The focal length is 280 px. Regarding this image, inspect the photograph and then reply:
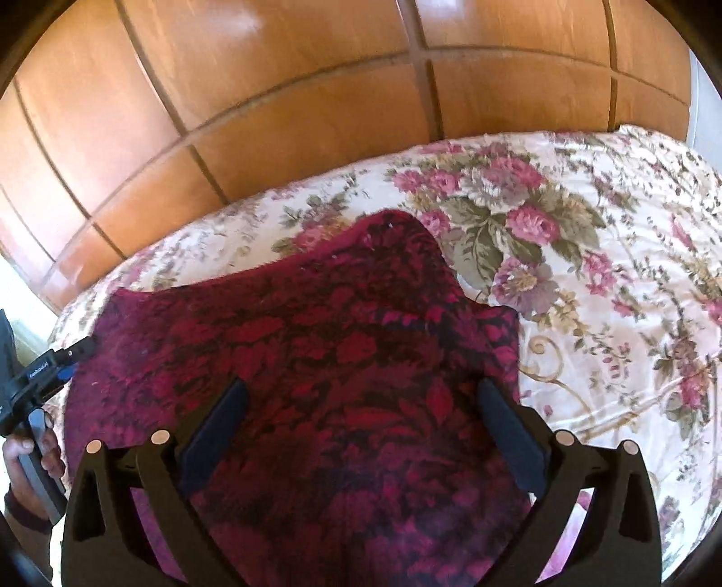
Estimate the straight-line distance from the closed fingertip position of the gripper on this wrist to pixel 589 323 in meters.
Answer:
0.177

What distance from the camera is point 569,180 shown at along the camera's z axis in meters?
0.244

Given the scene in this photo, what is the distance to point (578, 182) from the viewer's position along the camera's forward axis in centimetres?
24.0

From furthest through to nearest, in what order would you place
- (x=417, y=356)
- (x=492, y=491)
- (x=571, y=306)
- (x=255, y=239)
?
(x=255, y=239), (x=571, y=306), (x=417, y=356), (x=492, y=491)

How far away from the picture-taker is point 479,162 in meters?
0.289

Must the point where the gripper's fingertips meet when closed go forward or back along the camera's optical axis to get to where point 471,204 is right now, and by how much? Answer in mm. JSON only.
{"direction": "forward", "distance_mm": 124}

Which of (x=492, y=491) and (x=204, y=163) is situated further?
(x=204, y=163)

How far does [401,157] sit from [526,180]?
16.8 cm

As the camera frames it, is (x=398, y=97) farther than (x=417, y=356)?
Yes

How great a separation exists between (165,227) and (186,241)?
0.147 m

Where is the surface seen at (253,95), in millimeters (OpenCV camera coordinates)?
(-150, -290, 289)

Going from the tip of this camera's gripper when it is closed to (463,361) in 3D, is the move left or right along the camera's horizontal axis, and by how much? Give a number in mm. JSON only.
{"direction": "right", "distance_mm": 49}

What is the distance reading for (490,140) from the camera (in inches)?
12.63

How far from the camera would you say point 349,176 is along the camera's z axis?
0.329 meters

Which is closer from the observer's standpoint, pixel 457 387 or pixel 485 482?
pixel 485 482

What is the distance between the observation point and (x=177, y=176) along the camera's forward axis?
364 millimetres

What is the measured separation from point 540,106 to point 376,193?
0.357m

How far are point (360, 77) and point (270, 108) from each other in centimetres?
13.3

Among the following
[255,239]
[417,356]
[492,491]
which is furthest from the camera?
[255,239]

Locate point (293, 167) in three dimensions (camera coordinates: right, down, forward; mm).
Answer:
(-107, -214, 396)

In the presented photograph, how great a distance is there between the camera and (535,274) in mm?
197

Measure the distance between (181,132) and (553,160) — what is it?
538 millimetres

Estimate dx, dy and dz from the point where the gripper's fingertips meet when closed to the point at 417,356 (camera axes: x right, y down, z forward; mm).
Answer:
(26, -11, 2)

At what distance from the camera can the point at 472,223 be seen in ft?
0.786

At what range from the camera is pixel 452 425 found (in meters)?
0.111

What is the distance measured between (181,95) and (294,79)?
17.4 centimetres

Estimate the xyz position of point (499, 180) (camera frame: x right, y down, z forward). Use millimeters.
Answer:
(155, -137, 264)
